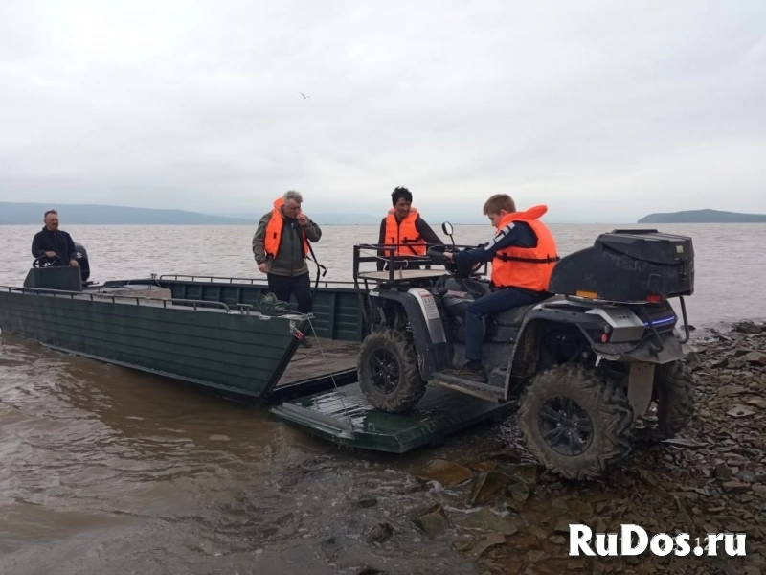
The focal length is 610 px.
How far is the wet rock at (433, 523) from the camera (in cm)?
348.2
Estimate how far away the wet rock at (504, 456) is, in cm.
438.7
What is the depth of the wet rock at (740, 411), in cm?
502.0
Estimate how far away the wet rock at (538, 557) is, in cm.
312.1
